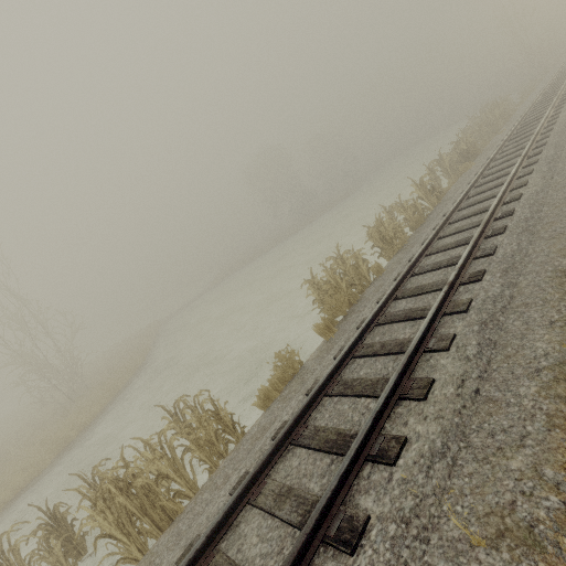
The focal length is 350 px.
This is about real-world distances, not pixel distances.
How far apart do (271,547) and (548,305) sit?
493cm

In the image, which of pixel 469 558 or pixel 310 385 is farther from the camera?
pixel 310 385

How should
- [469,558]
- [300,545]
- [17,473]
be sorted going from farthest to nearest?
[17,473] → [300,545] → [469,558]

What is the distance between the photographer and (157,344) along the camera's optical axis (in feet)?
97.3

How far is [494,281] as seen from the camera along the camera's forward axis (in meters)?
6.15

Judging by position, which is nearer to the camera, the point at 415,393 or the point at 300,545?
the point at 300,545

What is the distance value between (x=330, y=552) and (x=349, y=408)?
207cm

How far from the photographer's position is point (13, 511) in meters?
13.7

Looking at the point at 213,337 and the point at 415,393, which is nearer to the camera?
the point at 415,393

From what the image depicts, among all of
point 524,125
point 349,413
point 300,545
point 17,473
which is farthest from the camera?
point 524,125

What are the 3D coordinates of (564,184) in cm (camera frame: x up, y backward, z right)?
(244, -827, 697)

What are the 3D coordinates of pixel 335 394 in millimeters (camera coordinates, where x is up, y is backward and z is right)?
(-1854, -5968, 902)

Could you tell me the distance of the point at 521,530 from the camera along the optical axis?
2.94 metres

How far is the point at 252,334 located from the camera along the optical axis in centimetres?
1614

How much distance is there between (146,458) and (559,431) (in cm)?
765

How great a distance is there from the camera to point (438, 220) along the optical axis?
11332mm

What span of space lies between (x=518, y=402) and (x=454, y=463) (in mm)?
1036

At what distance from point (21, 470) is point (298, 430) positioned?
1658 centimetres

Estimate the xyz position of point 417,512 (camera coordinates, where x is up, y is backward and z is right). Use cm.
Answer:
(-226, -353, 134)

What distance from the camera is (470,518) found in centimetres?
326
